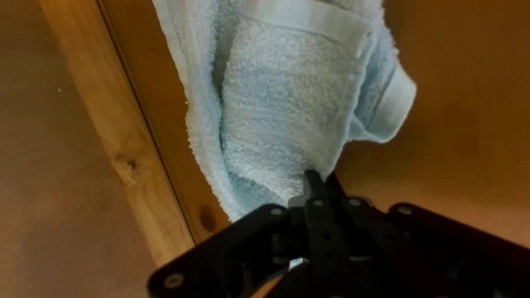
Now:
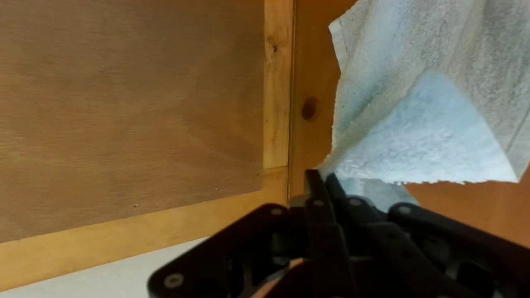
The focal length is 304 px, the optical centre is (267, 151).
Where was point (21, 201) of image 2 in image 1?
out of view
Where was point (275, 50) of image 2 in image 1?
[133, 166]
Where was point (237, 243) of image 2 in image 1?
on the gripper
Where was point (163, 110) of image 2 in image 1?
out of view
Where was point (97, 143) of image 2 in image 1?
out of view
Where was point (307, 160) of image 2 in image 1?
hidden
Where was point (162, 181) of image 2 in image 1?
out of view
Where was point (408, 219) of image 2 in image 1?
on the gripper
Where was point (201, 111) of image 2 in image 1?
out of view
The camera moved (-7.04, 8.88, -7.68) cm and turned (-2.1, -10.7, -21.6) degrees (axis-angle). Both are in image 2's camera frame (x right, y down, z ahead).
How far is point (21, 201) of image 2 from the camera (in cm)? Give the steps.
In image 1: out of view, so can't triangulate
Depth by eye: about 25.4 cm
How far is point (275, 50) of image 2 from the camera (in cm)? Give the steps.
In image 1: (133, 166)
Lens distortion: small
Without the rotation = (133, 166) rotated by (2.1, 10.7, 21.6) degrees = (201, 117)
Parallax in x = 201 - 275 = -74 px
Pixels from centre = 201 - 267 = -66 px
Depth = (focal length * move right - pixels from centre * move ahead) / parallax = (304 * (-7.04) - (-66) * (-7.68)) / (-74) = (-2140.16 - 506.88) / (-74) = -2647.04 / (-74) = 35.8 cm
